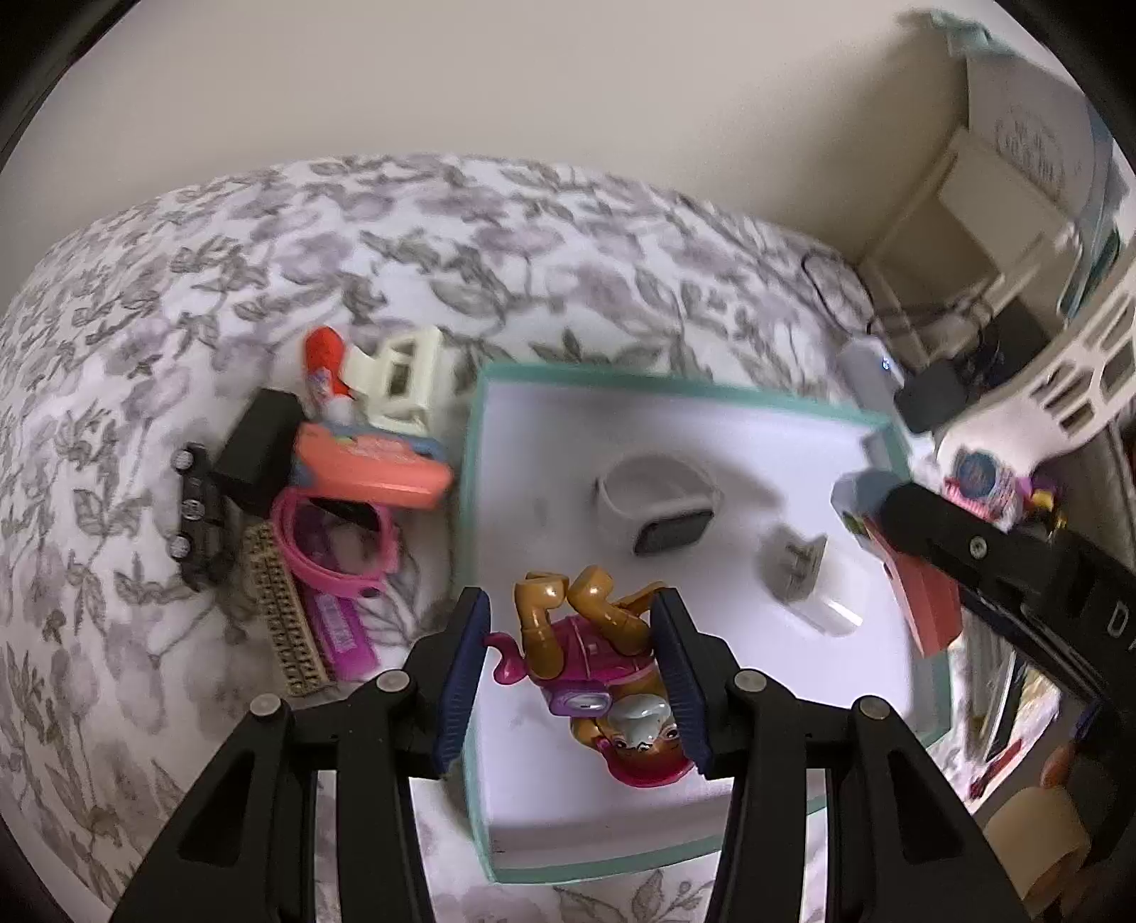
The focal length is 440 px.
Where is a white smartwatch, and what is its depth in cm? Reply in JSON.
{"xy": [660, 510], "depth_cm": 18.3}
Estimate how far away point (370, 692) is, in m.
0.073
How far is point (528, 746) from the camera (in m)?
0.163
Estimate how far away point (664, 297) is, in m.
0.292
